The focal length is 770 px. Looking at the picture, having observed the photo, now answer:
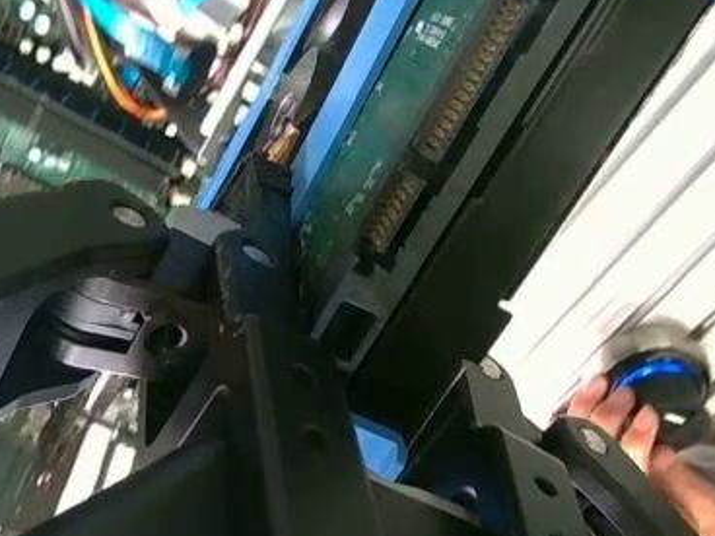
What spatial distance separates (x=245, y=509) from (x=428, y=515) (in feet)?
0.087

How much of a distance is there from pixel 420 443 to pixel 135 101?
0.287 m

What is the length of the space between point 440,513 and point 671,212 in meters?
0.408

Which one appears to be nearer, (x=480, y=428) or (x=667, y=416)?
(x=480, y=428)

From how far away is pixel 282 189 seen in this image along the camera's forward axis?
15.1 centimetres

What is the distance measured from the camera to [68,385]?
0.102 meters

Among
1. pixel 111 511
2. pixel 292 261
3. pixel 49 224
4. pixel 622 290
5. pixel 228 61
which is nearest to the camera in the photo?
pixel 111 511

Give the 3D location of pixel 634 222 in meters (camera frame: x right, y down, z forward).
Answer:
(0.158, -0.026, 0.461)

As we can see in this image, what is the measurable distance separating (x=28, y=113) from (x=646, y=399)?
0.383 m

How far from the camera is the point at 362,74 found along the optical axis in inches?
5.55

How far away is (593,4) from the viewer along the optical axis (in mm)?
104

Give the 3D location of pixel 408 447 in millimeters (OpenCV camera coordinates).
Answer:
(8, 28, 122)

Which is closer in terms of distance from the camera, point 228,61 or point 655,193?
point 228,61

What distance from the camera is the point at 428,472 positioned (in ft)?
0.374

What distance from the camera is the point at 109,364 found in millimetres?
104

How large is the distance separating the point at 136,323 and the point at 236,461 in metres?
0.035

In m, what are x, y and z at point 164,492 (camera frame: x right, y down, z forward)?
(-0.019, 0.022, 0.073)

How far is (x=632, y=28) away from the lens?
105mm

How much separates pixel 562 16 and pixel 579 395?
1.400ft

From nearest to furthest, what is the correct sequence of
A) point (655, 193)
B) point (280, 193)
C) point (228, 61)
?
point (280, 193), point (228, 61), point (655, 193)

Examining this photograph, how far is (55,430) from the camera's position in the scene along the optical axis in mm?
478

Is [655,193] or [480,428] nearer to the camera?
[480,428]

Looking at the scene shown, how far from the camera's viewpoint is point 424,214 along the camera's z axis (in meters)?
0.114
